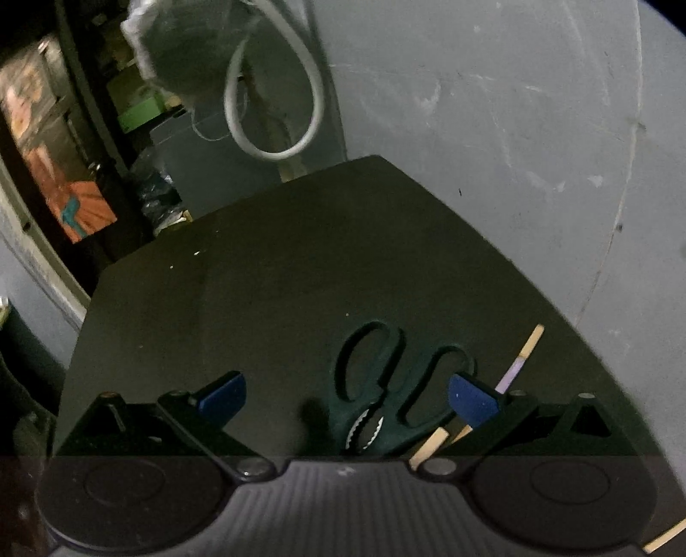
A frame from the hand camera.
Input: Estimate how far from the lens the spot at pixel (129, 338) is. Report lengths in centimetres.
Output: 26.8
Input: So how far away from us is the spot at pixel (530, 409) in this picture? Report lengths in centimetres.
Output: 7.5
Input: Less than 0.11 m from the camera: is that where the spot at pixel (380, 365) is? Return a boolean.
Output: False
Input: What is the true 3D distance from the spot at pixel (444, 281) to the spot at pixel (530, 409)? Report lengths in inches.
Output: 6.3
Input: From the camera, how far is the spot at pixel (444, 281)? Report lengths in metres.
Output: 0.228
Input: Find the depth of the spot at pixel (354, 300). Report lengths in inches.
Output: 9.3
